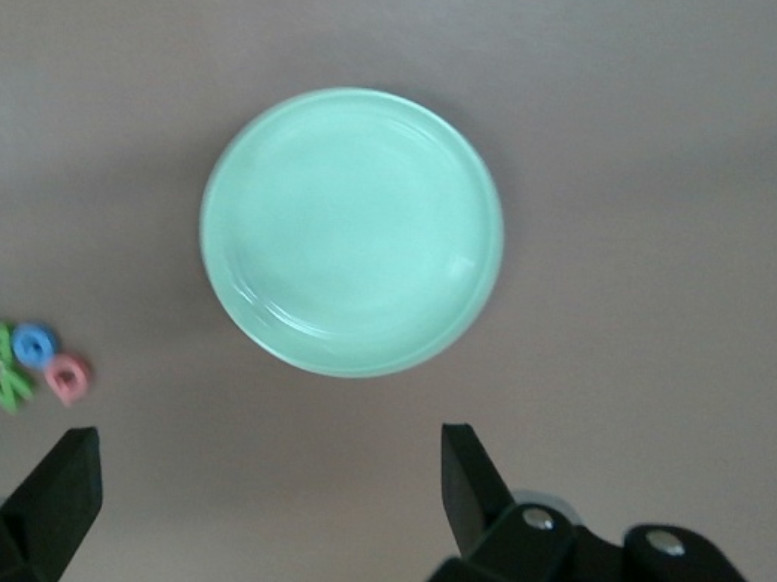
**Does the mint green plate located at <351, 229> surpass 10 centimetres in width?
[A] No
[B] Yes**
[B]

